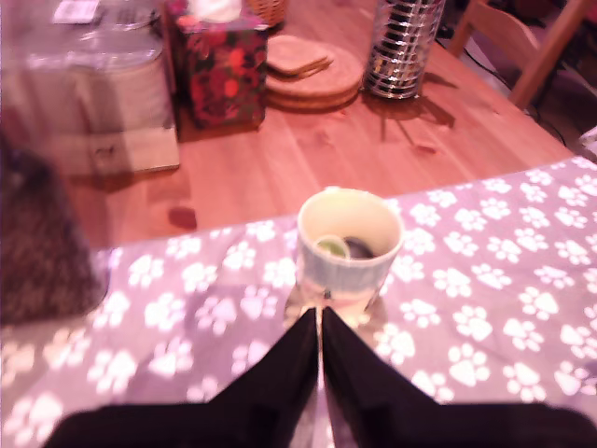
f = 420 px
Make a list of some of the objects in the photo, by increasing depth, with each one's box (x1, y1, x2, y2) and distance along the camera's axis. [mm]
white paper cup: [297, 188, 404, 318], 317 mm
red tissue box: [164, 0, 268, 128], 497 mm
metal wire basket: [364, 0, 445, 99], 567 mm
wooden coaster: [267, 86, 358, 111], 598 mm
wooden coaster: [267, 35, 332, 76], 611 mm
wooden coaster: [266, 44, 363, 99], 623 mm
wooden chair: [449, 0, 593, 109], 786 mm

